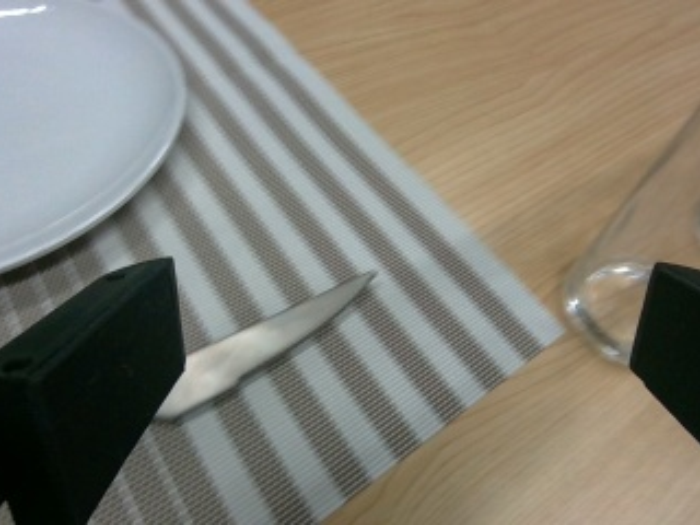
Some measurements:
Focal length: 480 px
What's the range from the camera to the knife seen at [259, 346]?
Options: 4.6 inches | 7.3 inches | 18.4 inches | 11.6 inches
7.3 inches
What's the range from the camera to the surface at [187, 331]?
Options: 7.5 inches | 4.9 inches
7.5 inches
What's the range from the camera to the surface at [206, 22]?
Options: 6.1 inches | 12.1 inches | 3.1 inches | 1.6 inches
12.1 inches
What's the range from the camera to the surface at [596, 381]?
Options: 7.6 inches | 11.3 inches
7.6 inches
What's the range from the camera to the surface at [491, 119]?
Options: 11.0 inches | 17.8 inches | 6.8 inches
11.0 inches
